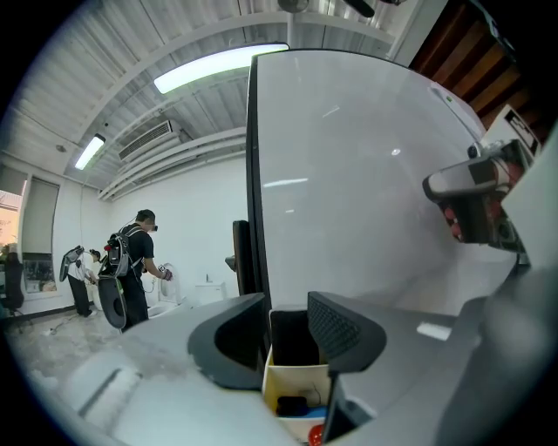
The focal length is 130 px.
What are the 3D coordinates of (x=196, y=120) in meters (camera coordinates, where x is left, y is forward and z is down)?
(1.094, 1.250, -1.348)

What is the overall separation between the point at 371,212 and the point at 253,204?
7.11 inches

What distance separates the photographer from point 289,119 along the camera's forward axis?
197 mm

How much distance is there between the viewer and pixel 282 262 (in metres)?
0.177

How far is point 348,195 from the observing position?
184 mm

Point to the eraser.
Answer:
(289, 338)

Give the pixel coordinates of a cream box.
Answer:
(296, 381)

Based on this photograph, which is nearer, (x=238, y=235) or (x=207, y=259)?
(x=238, y=235)

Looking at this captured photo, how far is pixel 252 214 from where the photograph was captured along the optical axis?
0.181 meters

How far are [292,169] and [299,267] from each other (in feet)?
0.472

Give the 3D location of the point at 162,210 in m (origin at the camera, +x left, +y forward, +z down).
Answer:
(1.925, 1.694, -0.239)

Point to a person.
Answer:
(134, 258)

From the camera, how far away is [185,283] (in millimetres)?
1521

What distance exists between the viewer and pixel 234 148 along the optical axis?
1720 mm

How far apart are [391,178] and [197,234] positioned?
2.013 metres

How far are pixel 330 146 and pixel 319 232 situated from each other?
14.2 cm

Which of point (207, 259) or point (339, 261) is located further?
point (207, 259)

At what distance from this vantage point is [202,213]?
1694mm

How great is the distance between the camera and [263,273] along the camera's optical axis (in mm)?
172
